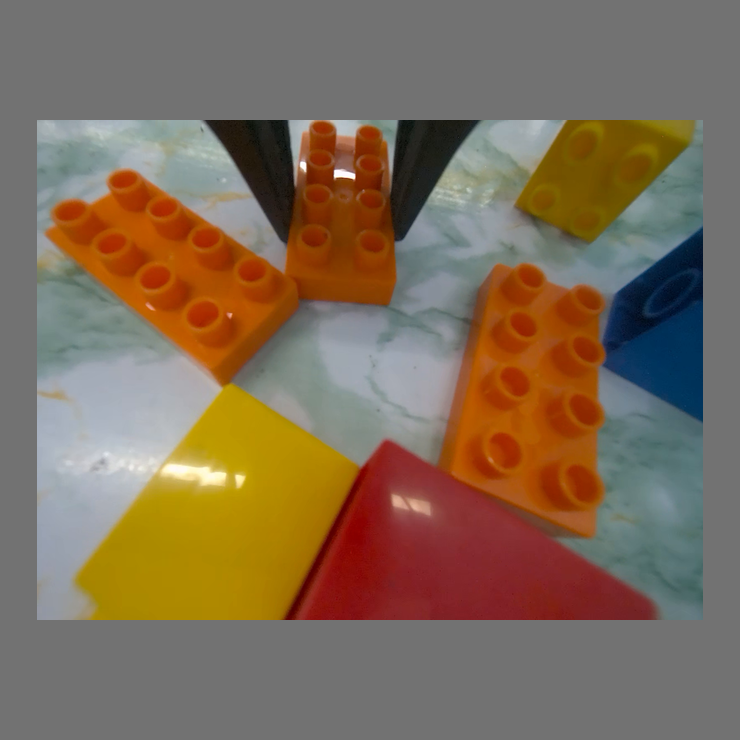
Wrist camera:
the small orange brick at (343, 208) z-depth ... 9 centimeters
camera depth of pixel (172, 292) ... 7 centimeters
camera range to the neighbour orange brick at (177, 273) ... 7 centimeters
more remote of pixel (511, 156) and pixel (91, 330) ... pixel (511, 156)
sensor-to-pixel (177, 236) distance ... 7 centimeters
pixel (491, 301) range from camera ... 8 centimeters
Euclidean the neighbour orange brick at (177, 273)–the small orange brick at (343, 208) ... 5 centimeters
